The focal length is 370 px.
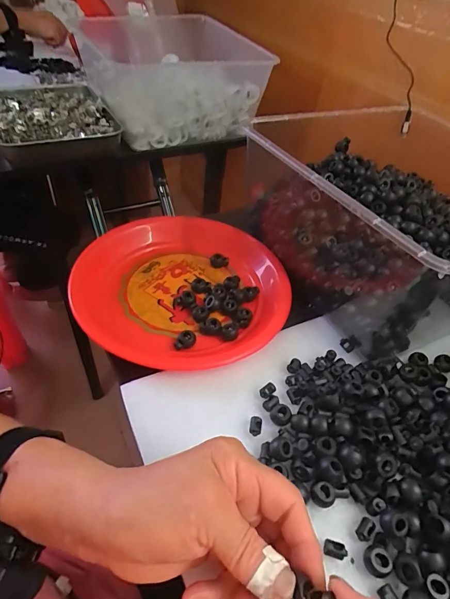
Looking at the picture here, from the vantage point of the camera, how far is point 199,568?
8.88 inches

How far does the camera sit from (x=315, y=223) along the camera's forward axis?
0.405 metres

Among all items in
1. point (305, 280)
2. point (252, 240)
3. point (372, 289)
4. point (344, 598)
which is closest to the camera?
point (344, 598)

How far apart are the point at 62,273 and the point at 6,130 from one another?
1.848ft

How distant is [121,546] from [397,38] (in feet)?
2.933

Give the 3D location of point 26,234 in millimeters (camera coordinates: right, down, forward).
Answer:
(-460, -151, 852)

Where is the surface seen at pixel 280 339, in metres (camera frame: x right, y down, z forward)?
(0.056, 0.041, 0.373)

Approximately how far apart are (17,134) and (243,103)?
379mm

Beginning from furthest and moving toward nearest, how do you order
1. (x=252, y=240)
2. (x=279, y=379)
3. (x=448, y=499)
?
(x=252, y=240) > (x=279, y=379) > (x=448, y=499)

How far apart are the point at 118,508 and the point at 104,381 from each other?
3.159 feet

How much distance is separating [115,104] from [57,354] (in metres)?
0.834

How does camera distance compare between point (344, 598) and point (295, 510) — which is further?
point (295, 510)

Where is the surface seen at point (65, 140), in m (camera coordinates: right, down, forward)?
(-0.239, -0.237, 0.550)

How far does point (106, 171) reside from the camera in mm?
663

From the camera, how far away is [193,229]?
46.5cm

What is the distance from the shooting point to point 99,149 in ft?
1.937

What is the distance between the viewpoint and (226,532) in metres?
0.190

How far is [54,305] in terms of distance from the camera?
124.3 cm

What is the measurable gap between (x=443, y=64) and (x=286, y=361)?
27.03 inches

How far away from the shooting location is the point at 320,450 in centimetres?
28.0

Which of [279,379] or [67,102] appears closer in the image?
[279,379]

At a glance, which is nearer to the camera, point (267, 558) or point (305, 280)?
point (267, 558)

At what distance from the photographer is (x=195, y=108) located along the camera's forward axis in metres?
0.652
